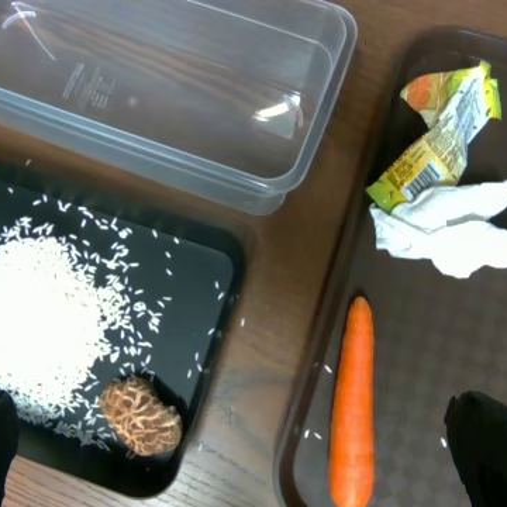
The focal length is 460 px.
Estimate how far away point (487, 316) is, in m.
0.343
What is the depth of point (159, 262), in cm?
35.8
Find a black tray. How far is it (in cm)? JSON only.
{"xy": [465, 331], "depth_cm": 34.2}
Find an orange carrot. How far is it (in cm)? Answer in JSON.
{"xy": [352, 451], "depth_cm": 30.3}
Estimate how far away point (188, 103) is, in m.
0.384
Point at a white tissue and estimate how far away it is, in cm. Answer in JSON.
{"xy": [437, 230], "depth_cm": 32.5}
